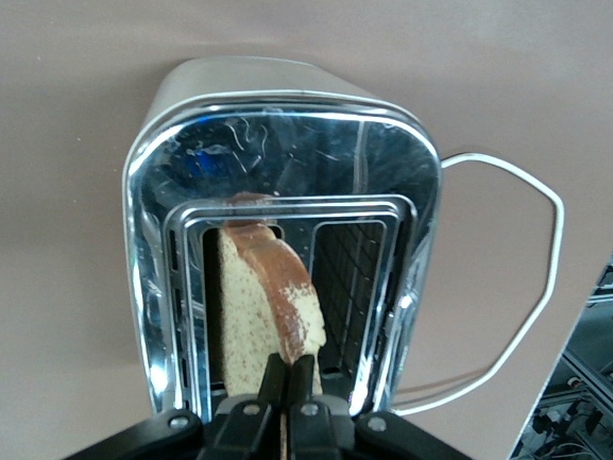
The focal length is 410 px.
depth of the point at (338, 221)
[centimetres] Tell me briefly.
The point at (338, 221) lies at roughly 19.4 cm from the camera.

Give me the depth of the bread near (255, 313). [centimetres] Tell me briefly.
The bread near (255, 313) has a depth from the camera of 16.7 cm.

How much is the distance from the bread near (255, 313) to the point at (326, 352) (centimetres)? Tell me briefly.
The distance of the bread near (255, 313) from the point at (326, 352) is about 14.9 cm.

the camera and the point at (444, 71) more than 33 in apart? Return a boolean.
False

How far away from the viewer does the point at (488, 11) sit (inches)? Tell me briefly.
Seen from the camera, the point at (488, 11) lies at a depth of 13.6 in.

